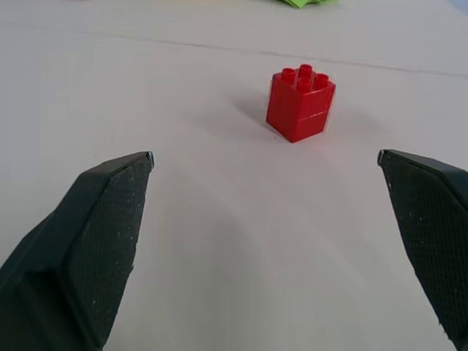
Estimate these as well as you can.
Planning a pinch grasp on the red cube: how wide is it, in m? 0.040
How far away from the viewer does the red cube sit, in m? 0.200
